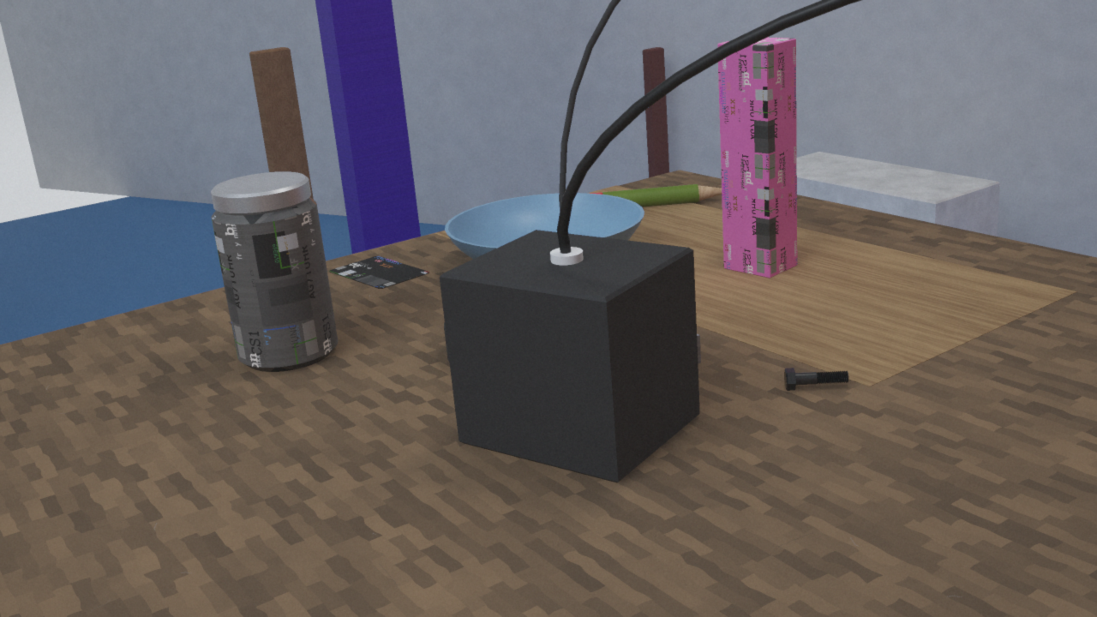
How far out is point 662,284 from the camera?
63.1 cm

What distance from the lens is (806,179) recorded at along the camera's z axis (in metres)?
2.811

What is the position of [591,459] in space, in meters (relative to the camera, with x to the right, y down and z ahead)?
(0.024, 0.084, 0.626)

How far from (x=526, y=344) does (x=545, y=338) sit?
0.015 m

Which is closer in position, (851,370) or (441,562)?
(441,562)

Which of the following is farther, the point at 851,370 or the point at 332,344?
the point at 332,344

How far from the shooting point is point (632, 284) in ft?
1.986

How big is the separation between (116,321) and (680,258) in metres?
0.537

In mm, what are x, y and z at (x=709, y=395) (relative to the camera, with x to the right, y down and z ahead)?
(102, 55, 720)

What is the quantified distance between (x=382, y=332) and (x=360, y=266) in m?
0.179

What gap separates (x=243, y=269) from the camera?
786 mm

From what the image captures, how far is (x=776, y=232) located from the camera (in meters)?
0.914

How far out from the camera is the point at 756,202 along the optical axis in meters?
0.908

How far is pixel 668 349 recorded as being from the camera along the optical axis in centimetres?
64.8

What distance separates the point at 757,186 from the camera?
2.960ft

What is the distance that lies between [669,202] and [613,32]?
260.4 cm

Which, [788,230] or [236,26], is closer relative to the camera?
[788,230]
